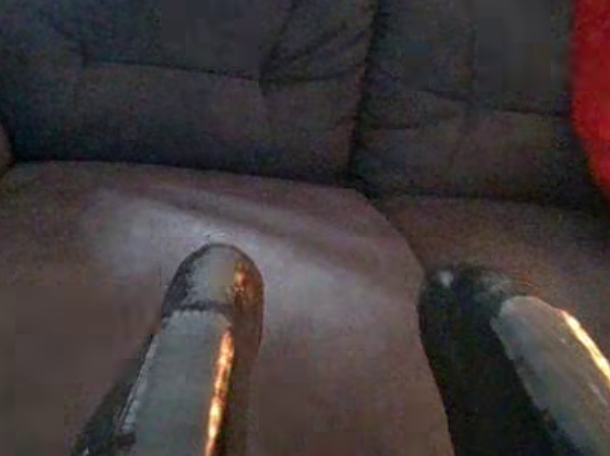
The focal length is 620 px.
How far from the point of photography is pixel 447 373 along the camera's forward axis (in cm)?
8.9

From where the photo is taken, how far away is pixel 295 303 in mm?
509

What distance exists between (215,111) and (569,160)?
1.609 ft

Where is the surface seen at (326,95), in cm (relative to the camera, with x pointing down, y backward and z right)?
(-17.5, -82.2, 2.6)

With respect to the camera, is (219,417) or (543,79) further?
(543,79)

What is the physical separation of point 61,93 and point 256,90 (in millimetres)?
238

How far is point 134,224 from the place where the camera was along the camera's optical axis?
572 mm

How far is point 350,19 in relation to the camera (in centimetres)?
81.7

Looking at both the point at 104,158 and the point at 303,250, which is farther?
the point at 104,158

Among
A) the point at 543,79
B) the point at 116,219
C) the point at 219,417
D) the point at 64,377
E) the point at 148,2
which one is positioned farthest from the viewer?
the point at 543,79

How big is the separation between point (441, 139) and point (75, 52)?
19.18 inches

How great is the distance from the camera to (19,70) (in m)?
0.700

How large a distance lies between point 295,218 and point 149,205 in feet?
0.508

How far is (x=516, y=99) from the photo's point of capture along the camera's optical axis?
0.865 m

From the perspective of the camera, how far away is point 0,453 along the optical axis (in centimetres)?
35.9

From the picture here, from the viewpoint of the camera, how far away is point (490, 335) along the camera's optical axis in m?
0.074

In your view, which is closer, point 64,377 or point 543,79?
point 64,377

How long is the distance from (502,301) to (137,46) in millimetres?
728

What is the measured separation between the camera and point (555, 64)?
867mm

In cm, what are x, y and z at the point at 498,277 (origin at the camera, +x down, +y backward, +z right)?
(0.7, -8.6, 2.6)

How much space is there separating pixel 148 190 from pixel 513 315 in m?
0.612

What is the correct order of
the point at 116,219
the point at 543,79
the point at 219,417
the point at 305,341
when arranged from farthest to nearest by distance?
the point at 543,79
the point at 116,219
the point at 305,341
the point at 219,417

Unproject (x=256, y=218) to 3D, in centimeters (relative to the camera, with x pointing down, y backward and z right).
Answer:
(-1.0, -63.3, -5.2)
